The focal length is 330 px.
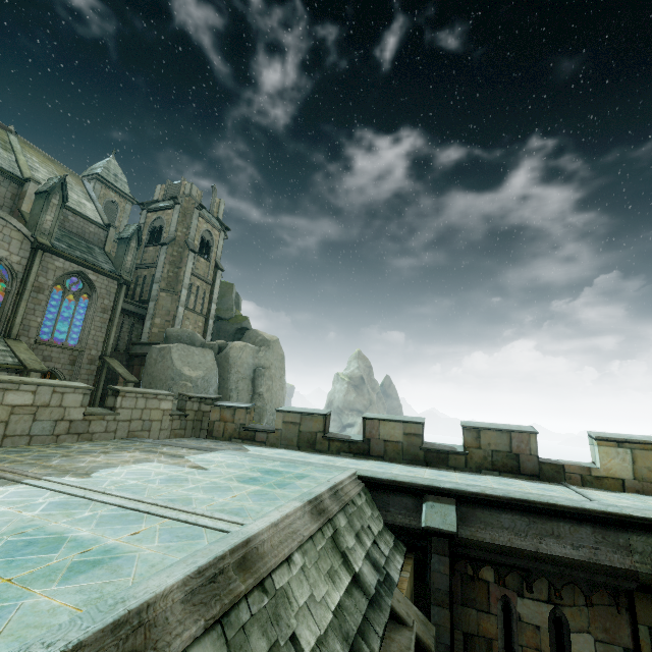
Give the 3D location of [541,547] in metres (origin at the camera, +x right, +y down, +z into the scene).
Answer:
(4.69, 4.82, 7.09)

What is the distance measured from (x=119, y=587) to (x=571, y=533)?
859 centimetres

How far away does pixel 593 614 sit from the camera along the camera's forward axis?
6.72 m

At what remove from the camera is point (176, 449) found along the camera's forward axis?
1021 centimetres

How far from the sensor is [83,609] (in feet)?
8.05

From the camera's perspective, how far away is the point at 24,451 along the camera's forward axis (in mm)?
8070

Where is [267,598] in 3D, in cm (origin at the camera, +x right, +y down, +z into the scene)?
(-64, 299, 358)

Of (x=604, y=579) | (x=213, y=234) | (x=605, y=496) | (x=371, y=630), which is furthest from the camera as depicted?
(x=213, y=234)

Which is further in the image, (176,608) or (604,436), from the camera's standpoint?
(604,436)

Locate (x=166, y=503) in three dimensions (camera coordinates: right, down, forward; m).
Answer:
(-2.39, 2.66, 4.89)

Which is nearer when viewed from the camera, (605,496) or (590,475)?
(605,496)

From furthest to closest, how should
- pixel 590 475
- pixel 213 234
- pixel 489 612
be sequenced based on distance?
pixel 213 234, pixel 590 475, pixel 489 612

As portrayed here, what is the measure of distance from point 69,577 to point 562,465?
1249cm

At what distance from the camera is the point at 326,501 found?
632cm

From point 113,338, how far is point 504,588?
90.2ft

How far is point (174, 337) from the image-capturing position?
27.0 meters

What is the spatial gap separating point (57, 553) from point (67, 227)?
29.5 meters

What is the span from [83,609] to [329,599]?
3.22 meters

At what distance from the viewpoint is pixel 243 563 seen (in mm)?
3676

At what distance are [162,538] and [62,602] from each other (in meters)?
1.32

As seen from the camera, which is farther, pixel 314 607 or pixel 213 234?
pixel 213 234

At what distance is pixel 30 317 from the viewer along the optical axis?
67.1 feet

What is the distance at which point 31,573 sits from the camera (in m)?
2.88
